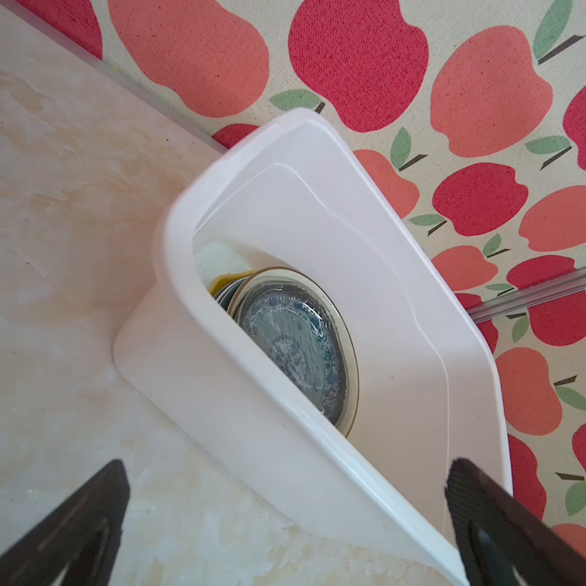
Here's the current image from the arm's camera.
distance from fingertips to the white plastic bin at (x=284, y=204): 27.6cm.
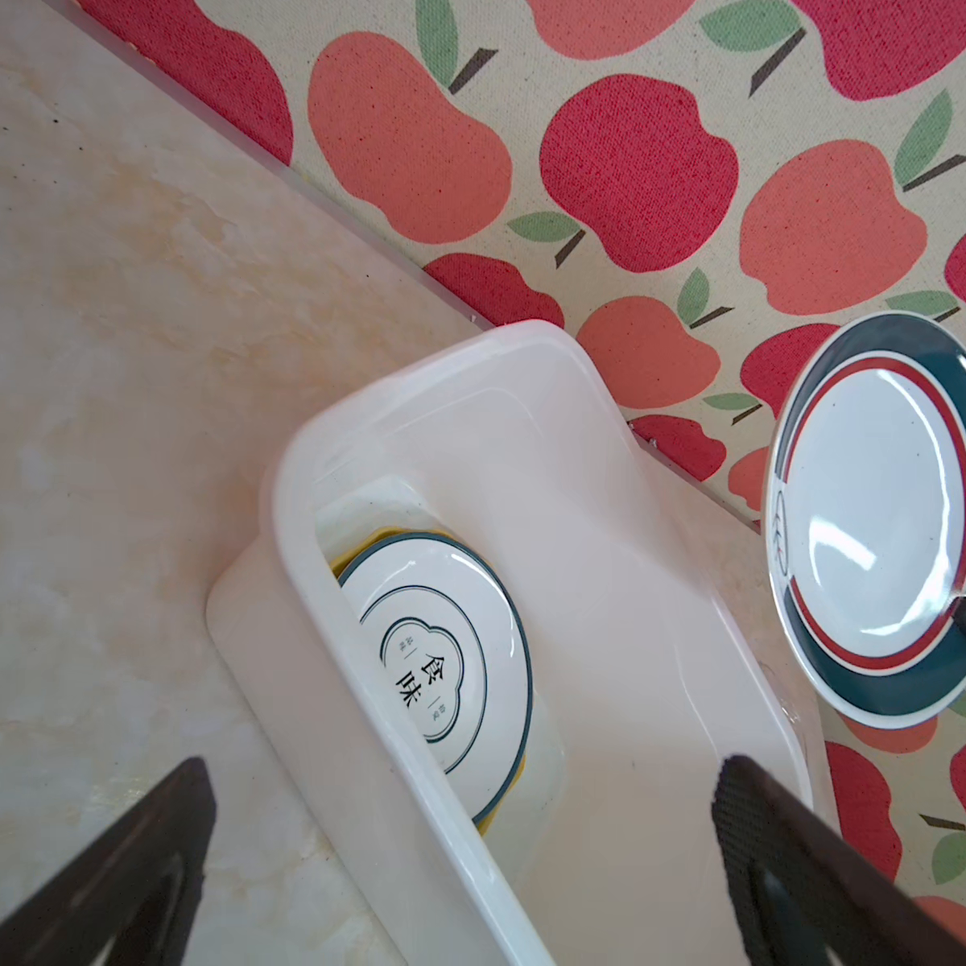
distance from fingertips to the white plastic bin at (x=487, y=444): 29.4cm.
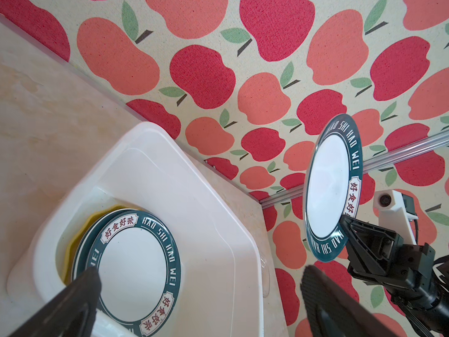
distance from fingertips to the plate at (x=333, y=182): 30.5cm.
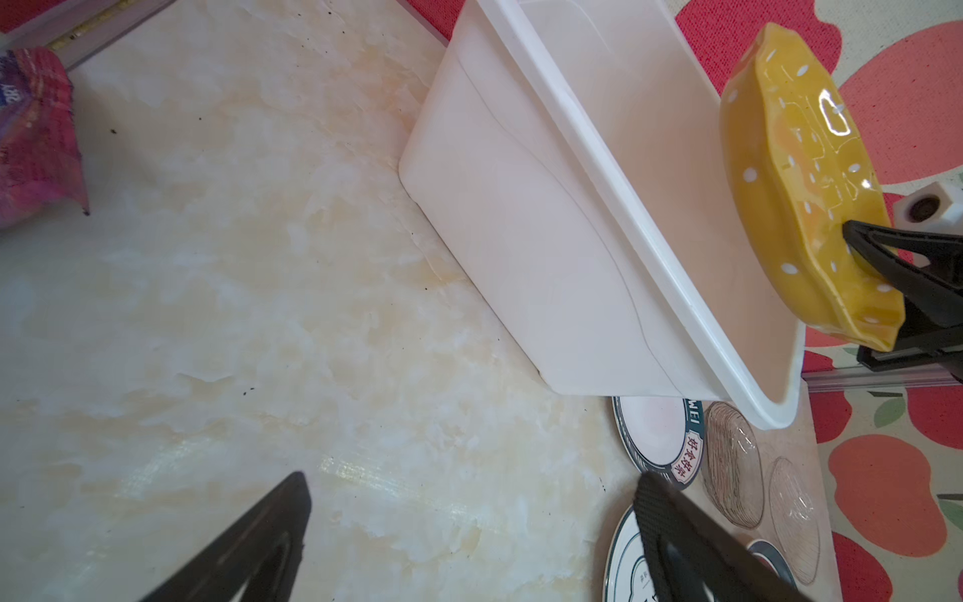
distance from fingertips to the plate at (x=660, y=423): 41.2cm.
